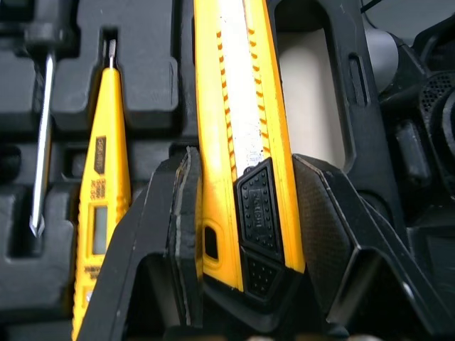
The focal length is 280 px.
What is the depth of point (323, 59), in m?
0.134
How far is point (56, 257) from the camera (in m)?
0.091
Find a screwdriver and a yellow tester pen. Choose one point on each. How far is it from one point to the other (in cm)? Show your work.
Screwdriver: pixel (50, 35), depth ≈ 11.4 cm
Yellow tester pen: pixel (104, 187), depth ≈ 9.8 cm
Gap across the image ≈ 6.9 cm
Depth gap = 11.4 - 9.8 = 1.6 cm
Total distance = sqrt(gap across the image^2 + depth gap^2) = sqrt(6.9^2 + 1.6^2) = 7.1 cm
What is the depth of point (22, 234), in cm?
9.5
